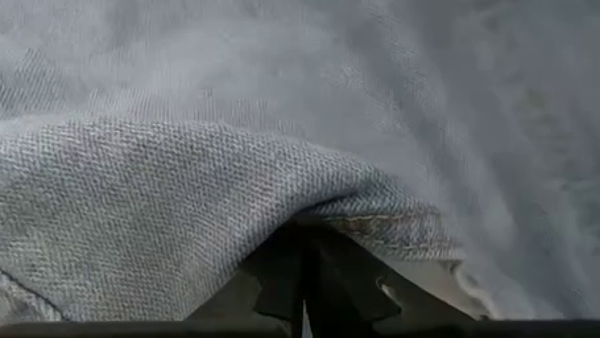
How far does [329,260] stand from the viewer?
0.079 m

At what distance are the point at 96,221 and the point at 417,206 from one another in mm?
72

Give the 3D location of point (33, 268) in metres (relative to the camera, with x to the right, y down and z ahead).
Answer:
(-0.057, 0.021, 0.086)

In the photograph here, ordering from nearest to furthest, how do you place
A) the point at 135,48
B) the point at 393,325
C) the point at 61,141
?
1. the point at 393,325
2. the point at 61,141
3. the point at 135,48

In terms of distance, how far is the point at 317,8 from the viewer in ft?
0.533

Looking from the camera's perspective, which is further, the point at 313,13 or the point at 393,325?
the point at 313,13

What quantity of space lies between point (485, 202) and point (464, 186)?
0.45 inches

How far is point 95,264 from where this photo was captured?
3.48 inches

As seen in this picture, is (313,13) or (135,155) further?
(313,13)

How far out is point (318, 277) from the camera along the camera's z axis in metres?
0.084

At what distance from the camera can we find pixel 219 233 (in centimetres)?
8.8

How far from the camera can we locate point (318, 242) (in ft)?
0.289

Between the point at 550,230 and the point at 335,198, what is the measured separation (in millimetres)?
126

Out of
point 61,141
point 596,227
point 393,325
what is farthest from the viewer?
point 596,227

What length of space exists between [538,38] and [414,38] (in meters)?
0.068

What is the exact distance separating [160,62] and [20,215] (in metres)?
0.062

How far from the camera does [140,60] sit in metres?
0.126

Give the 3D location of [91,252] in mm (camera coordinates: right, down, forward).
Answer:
(-45, 18, 88)

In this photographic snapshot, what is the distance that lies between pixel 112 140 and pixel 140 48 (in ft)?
0.184

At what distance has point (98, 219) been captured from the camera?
0.285ft

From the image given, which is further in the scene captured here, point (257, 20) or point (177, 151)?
point (257, 20)

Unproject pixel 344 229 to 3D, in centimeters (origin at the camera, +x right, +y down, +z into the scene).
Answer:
(1.0, 1.4, 9.8)

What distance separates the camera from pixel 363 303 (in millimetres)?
64
